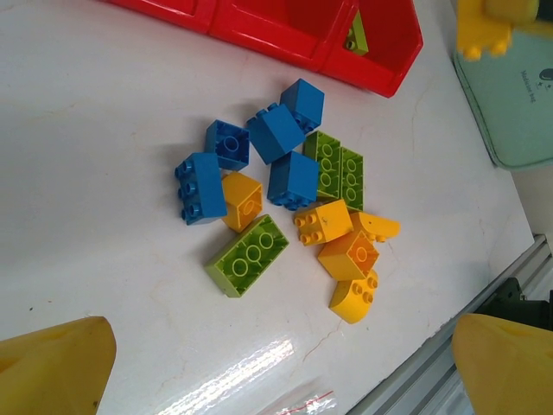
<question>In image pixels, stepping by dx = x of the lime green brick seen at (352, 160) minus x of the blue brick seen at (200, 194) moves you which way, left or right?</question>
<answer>right</answer>
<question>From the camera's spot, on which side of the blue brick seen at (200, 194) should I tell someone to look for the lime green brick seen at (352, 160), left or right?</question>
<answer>right</answer>
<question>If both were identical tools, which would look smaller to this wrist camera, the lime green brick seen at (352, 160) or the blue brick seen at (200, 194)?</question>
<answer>the lime green brick</answer>
